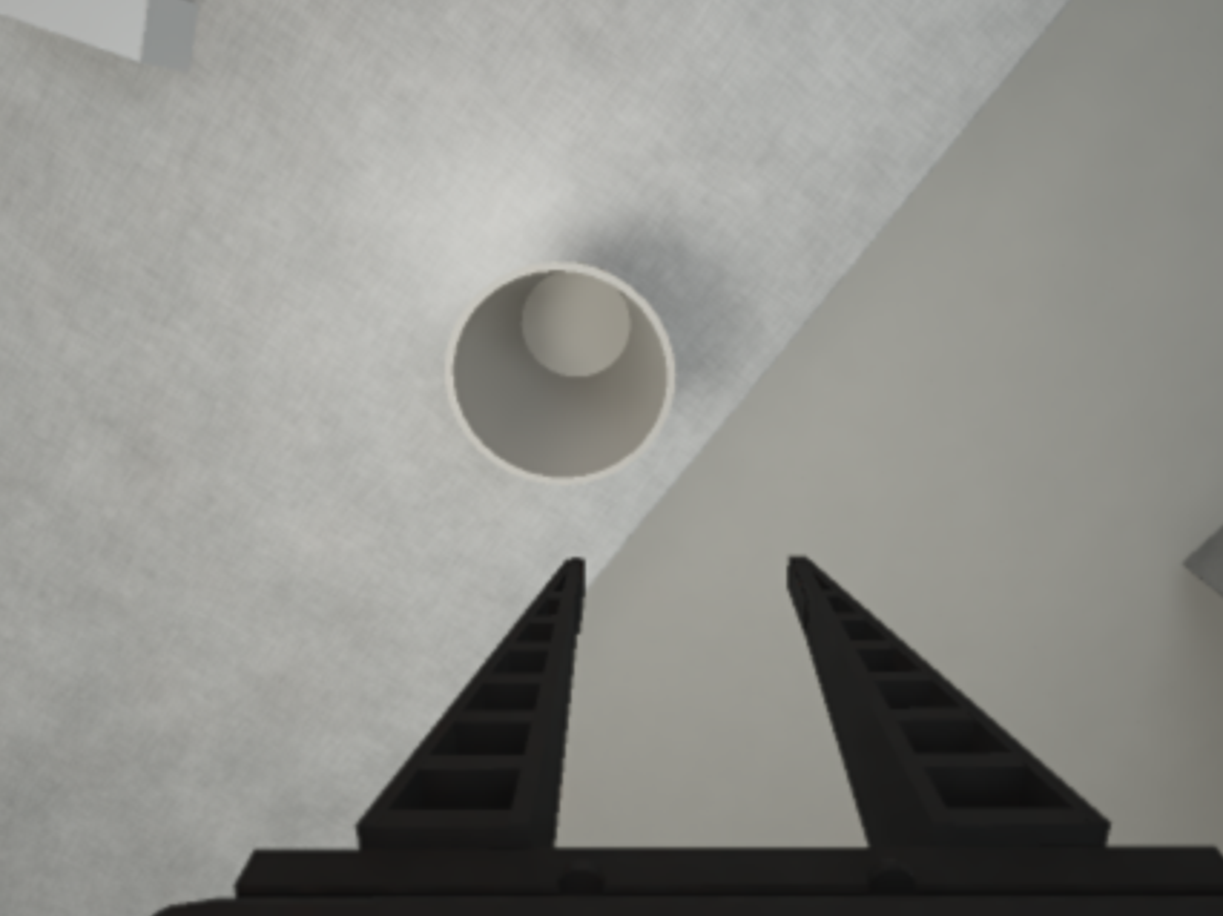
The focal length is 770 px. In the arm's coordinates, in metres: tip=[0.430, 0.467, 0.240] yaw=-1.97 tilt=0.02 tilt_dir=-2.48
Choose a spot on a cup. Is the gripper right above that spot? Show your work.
Cup: pixel (561, 371)
Where the gripper would land: (655, 381)
Offset right in the image ≈ -0.047 m
Offset up in the image ≈ -0.018 m
Image right, in the arm's axes = (cos(yaw), sin(yaw)) = (cos(-1.97), sin(-1.97)) = (-0.389, -0.921)
Image up, in the arm's axes = (-sin(yaw), cos(yaw)) = (0.921, -0.389)
Move = offset right × image right + offset up × image up = -0.047 × (-0.389, -0.921) + (-0.018) × (0.921, -0.389) = (0.002, 0.050) m
New position = tip + move = (0.430, 0.467) + (0.002, 0.050) = (0.432, 0.517) m
Distance to move = √(0.002² + 0.050²) = 0.050 m
Lined up (within 0.02 m)? 0.050 ≥ 0.02, so no
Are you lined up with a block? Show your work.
Block: pixel (81, 1)
Where the gripper would land: (655, 381)
Offset right in the image ≈ -0.237 m
Offset up in the image ≈ 0.155 m
Image right, in the arm's axes = (cos(yaw), sin(yaw)) = (cos(-1.97), sin(-1.97)) = (-0.389, -0.921)
Image up, in the arm's axes = (-sin(yaw), cos(yaw)) = (0.921, -0.389)
Move = offset right × image right + offset up × image up = -0.237 × (-0.389, -0.921) + 0.155 × (0.921, -0.389) = (0.235, 0.158) m
New position = tip + move = (0.430, 0.467) + (0.235, 0.158) = (0.665, 0.625) m
Distance to move = √(0.235² + 0.158²) = 0.283 m
Lined up (within 0.02 m)? 0.283 ≥ 0.02, so no
